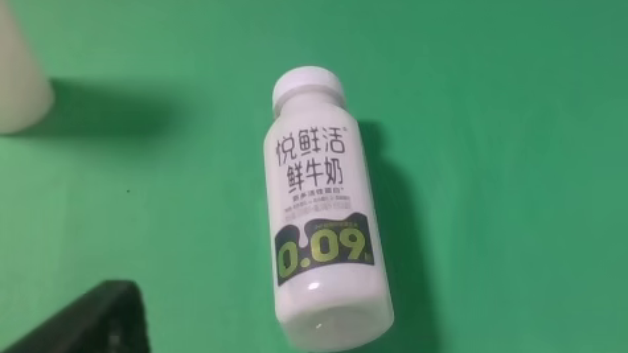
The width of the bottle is 0.050 m.
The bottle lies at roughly 0.371 m from the camera.
